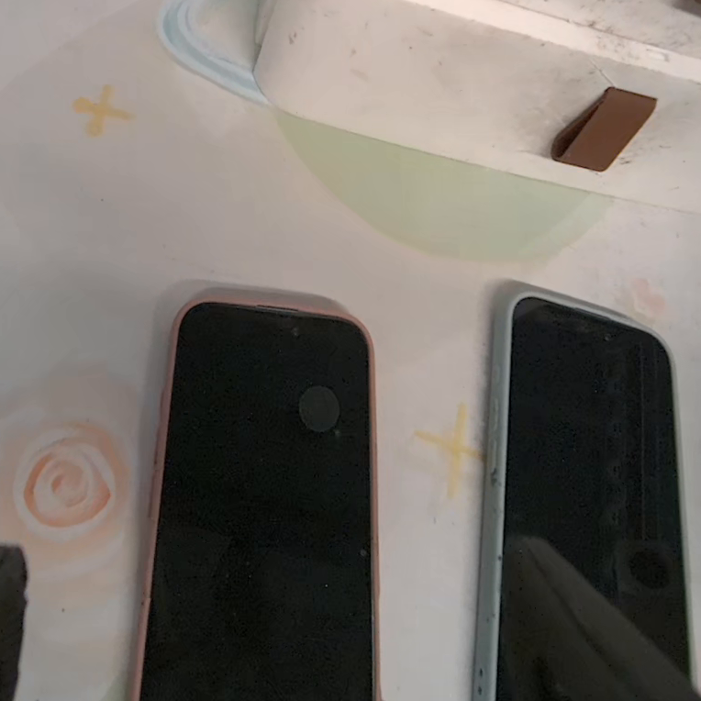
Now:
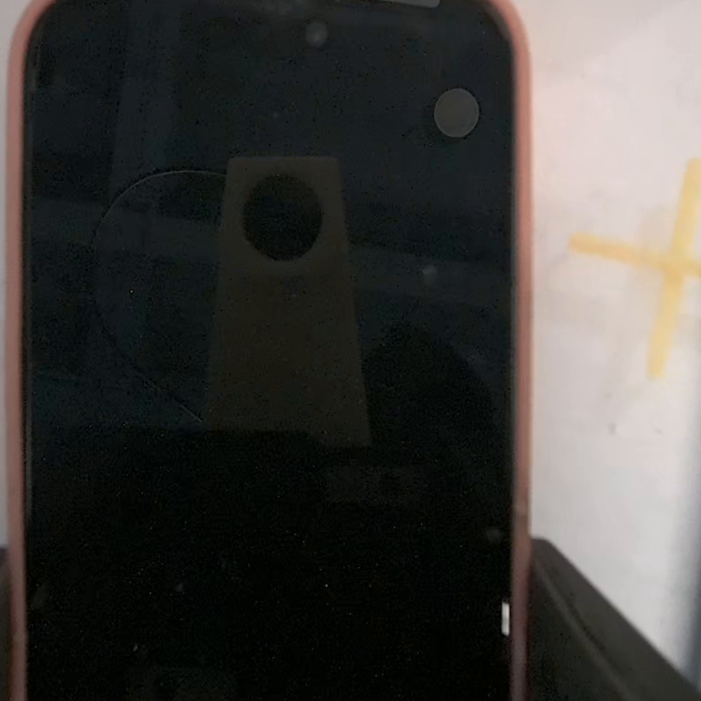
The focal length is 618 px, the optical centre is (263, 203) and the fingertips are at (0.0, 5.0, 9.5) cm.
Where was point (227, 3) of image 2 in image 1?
[261, 316]
